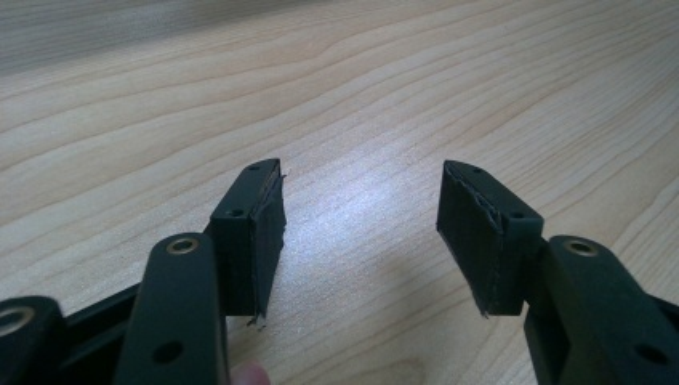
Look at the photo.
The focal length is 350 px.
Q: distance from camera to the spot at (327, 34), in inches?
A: Approximately 6.5 inches.
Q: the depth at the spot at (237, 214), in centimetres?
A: Roughly 7.6 centimetres from the viewpoint.
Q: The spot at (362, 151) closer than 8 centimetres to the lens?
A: Nope.
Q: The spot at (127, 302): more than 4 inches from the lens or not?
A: Nope.
